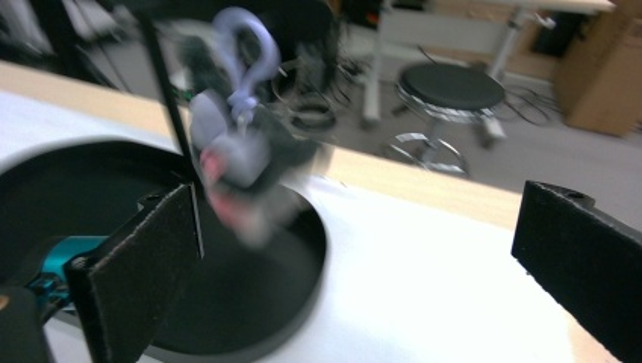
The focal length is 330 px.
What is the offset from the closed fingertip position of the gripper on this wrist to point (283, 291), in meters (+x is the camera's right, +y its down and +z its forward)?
(-0.036, 0.076, 0.134)

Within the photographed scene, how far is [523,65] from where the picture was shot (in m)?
2.08

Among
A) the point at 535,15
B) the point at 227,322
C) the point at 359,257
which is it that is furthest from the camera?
the point at 535,15

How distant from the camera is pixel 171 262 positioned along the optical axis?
7.7 centimetres

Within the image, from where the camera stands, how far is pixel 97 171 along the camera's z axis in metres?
0.33

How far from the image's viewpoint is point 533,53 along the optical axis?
2.02m

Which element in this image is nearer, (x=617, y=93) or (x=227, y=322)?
(x=227, y=322)

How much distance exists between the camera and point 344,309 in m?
0.24

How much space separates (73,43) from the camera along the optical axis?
1132mm

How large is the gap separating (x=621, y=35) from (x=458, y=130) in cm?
74.0

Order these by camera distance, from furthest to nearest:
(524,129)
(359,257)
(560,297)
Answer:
(524,129) → (359,257) → (560,297)

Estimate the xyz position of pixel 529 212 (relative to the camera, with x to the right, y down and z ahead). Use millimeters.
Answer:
(58, 9, 91)

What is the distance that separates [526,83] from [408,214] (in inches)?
86.91

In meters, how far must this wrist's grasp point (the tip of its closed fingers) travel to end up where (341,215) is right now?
0.20

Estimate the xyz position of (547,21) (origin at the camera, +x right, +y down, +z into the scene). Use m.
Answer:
(1.009, -0.710, 1.455)

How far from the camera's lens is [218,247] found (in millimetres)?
274

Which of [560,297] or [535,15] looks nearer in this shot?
[560,297]

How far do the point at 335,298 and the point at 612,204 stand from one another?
1.56 meters

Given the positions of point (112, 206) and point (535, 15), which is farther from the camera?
point (535, 15)

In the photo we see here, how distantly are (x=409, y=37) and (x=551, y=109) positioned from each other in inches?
36.83

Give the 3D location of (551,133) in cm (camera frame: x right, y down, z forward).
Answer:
(116.4, -23.8, 164.5)

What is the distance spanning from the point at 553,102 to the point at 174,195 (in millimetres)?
2329

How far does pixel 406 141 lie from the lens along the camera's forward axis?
1.51 metres

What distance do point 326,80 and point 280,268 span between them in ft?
5.15

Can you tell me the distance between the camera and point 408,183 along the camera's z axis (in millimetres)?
372

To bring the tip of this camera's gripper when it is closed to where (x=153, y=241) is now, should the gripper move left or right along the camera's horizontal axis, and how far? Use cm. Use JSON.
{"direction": "left", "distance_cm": 4.5}

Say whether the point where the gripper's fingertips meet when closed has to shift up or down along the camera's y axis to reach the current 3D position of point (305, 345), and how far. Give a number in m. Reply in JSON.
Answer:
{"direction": "down", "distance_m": 0.105}
